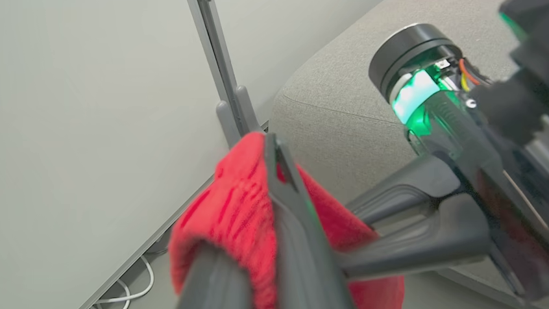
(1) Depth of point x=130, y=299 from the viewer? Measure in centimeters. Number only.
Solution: 69.3
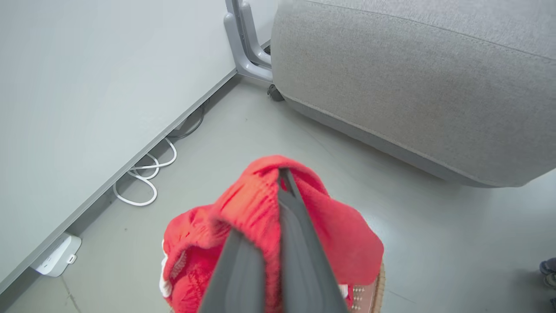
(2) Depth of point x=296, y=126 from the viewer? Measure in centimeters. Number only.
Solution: 64.0
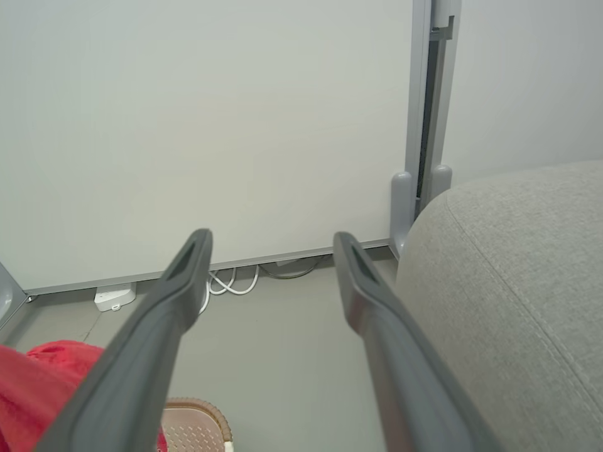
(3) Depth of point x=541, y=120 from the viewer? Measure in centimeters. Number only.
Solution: 59.1
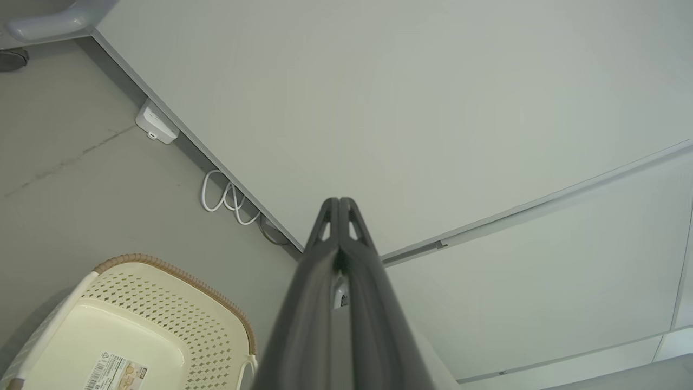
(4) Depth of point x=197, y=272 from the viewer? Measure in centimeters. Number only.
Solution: 59.8
